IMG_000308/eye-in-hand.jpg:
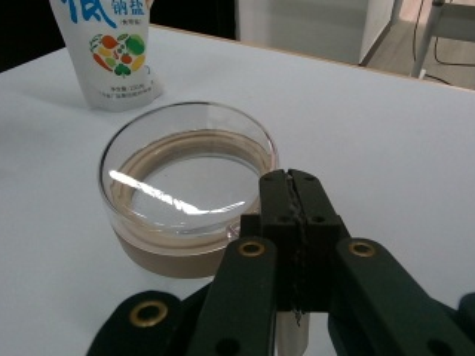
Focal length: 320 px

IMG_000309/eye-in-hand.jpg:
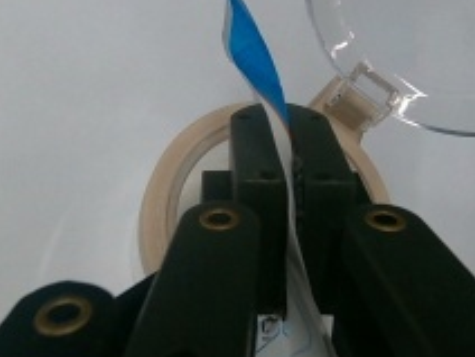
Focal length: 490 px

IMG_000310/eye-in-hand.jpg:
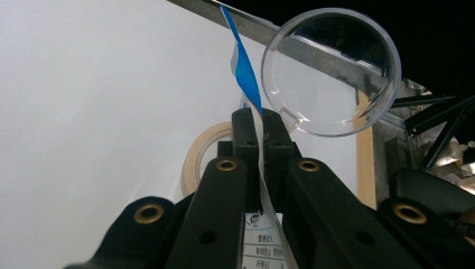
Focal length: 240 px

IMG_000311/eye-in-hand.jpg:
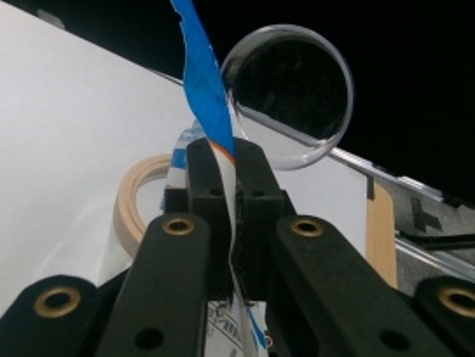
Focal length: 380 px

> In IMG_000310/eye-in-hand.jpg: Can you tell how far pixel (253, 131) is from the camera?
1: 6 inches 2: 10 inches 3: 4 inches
3: 4 inches
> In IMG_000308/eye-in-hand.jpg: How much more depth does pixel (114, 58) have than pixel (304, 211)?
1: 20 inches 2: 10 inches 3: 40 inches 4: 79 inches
2: 10 inches
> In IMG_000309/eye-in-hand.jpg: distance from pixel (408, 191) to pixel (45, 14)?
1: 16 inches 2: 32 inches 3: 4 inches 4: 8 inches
4: 8 inches
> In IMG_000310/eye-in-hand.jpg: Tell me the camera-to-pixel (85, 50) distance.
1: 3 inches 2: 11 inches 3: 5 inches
2: 11 inches
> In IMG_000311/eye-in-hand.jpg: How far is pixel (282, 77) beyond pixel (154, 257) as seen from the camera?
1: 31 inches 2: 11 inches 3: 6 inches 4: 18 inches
3: 6 inches
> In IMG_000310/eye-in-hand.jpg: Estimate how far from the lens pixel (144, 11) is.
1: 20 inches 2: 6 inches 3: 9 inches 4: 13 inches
4: 13 inches
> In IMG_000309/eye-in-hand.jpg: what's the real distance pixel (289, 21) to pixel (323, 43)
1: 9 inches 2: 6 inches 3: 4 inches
2: 6 inches
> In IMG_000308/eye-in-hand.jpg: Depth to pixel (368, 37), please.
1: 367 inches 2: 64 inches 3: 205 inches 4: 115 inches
2: 64 inches
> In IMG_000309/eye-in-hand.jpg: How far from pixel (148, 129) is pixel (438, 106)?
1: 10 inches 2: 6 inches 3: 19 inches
2: 6 inches
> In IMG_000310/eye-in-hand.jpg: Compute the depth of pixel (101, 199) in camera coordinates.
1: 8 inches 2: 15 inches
1: 8 inches
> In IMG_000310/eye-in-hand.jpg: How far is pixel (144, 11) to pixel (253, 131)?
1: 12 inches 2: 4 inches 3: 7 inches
1: 12 inches
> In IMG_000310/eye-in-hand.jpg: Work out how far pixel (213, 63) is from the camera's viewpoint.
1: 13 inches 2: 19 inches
1: 13 inches
